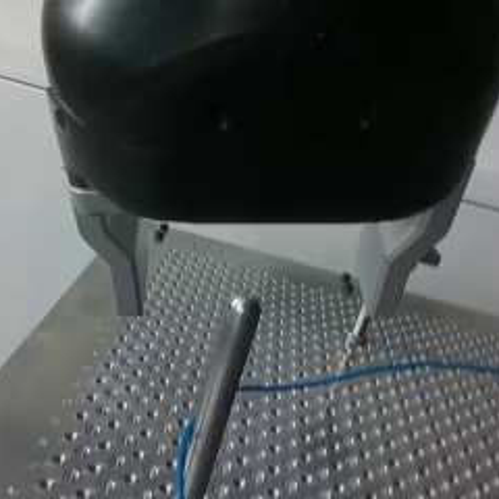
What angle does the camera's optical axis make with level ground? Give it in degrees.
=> ~21°
